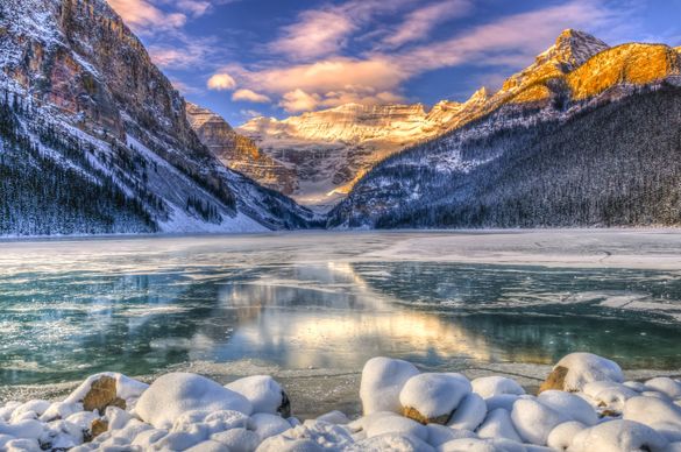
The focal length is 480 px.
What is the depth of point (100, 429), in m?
5.852
